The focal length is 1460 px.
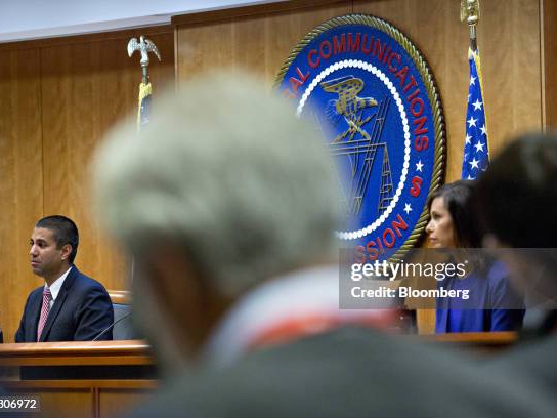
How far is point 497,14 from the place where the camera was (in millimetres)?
9826

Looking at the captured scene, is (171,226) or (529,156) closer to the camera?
(171,226)

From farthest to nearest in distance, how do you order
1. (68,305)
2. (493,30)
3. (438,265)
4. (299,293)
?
(493,30) → (68,305) → (438,265) → (299,293)

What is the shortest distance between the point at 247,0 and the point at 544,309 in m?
8.97

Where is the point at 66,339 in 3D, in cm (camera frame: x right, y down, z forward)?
(-106, 65, 727)

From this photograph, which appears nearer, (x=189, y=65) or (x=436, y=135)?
(x=436, y=135)

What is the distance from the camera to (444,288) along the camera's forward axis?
5.64m

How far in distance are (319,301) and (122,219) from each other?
0.24 m

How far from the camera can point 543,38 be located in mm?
9552

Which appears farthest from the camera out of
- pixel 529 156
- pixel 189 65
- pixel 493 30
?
pixel 189 65

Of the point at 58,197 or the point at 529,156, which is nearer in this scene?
the point at 529,156

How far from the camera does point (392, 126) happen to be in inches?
417

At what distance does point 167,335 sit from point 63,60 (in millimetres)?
12560

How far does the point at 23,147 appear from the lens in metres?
14.1

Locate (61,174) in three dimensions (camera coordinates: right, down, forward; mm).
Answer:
(-2058, -326, 13857)

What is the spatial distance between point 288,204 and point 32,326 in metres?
6.67

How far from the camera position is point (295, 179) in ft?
4.64

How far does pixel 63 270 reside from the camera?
8.05m

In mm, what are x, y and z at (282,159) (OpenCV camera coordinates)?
(3, -48, 1411)

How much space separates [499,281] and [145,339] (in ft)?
12.8

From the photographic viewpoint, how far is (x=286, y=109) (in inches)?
58.0

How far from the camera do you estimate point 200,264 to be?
1395 millimetres

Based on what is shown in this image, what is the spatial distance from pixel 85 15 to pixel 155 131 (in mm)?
11182
